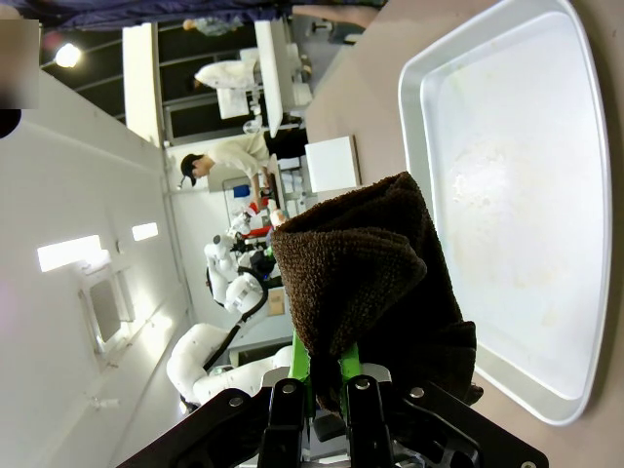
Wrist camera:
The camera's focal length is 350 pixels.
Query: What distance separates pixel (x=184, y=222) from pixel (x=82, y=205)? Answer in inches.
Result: 127.8 in
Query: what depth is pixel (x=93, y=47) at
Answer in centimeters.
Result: 490.2 cm
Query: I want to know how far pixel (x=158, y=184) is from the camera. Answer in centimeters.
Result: 567.8 cm
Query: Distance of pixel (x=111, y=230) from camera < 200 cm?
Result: no
